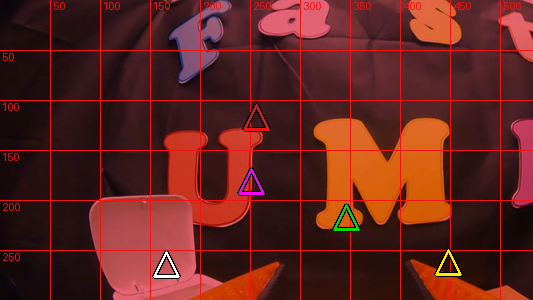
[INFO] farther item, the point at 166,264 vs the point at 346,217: The point at 346,217
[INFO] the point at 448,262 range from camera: 447 mm
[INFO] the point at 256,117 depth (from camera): 656 mm
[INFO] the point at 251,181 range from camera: 623 mm
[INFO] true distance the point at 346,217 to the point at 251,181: 256 mm
